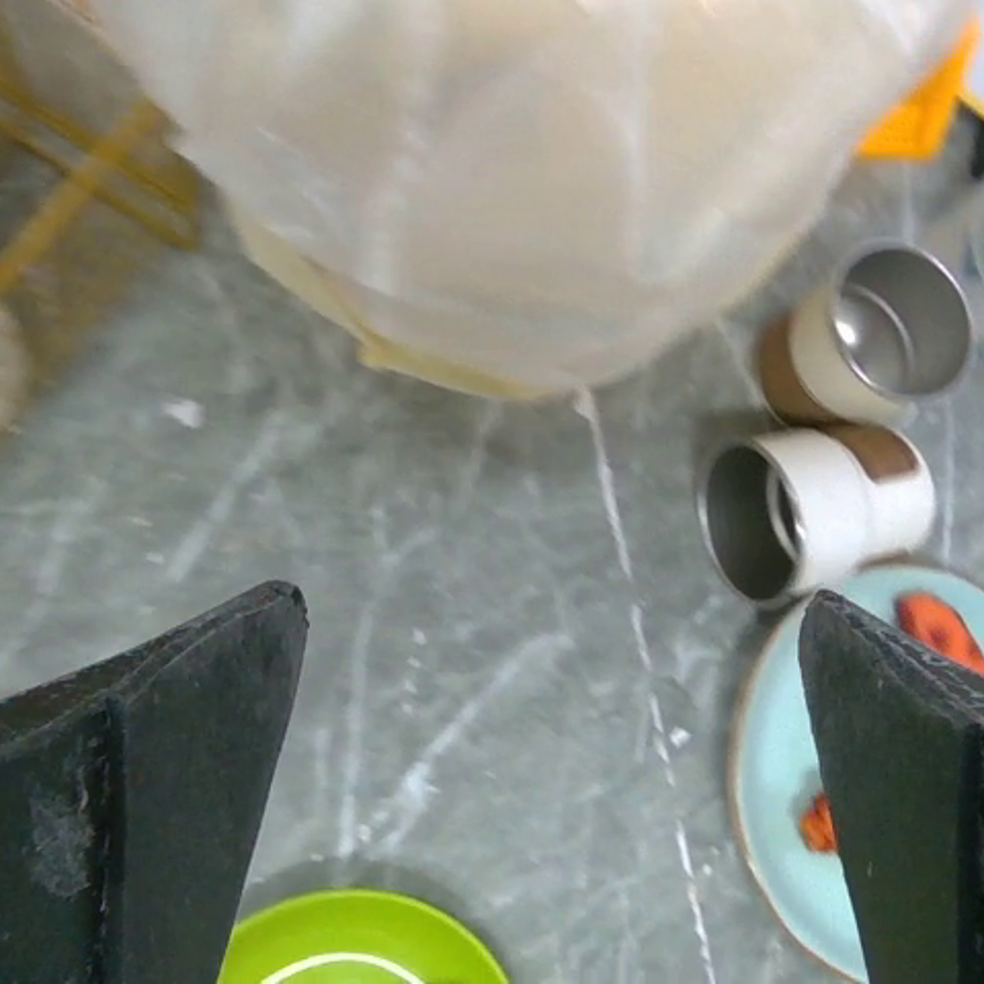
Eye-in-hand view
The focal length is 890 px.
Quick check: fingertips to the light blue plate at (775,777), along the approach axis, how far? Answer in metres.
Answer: Something like 0.077 metres.
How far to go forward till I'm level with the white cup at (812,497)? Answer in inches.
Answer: 6.1 inches from the fingertips.
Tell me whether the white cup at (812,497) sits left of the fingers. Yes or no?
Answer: No
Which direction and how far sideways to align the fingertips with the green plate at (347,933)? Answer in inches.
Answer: Just about 3.4 inches left.
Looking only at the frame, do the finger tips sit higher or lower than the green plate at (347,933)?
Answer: The finger tips are higher in the frame.
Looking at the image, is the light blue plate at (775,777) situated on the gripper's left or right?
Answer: Right, as far as I can tell.
